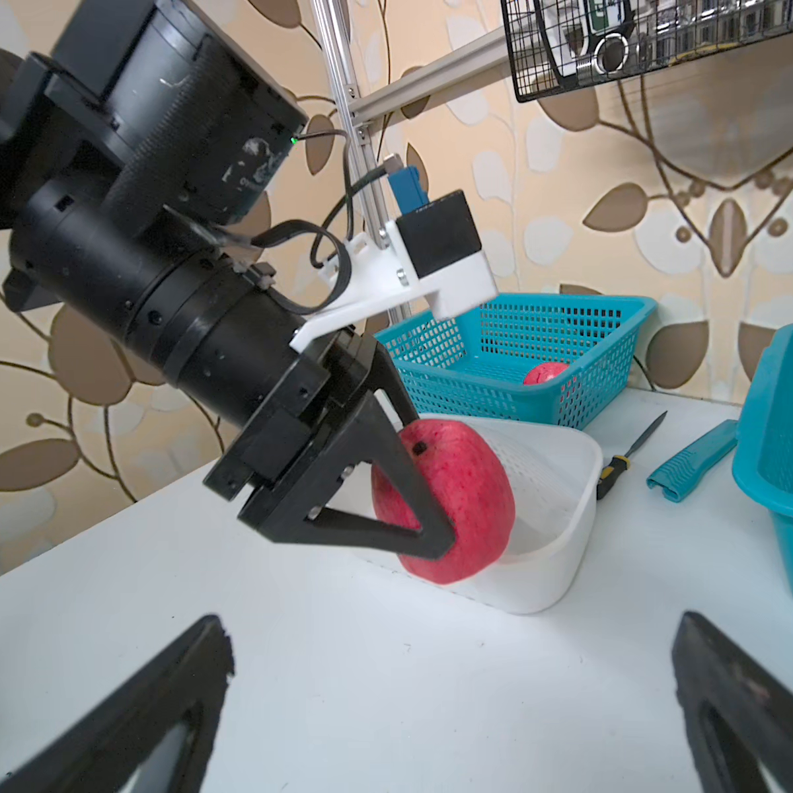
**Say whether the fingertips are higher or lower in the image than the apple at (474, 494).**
In the image, the fingertips appear lower than the apple at (474, 494).

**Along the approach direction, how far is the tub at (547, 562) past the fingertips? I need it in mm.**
About 157 millimeters along the axis.

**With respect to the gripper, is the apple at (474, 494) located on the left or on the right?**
Right!

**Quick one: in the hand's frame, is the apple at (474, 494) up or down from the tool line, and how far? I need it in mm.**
You'd move 51 millimeters down.

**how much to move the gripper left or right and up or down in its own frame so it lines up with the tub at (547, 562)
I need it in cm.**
It's 6.9 centimeters right and 14.3 centimeters down.

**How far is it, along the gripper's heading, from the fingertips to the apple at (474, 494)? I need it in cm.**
Looks like 10.9 centimeters.

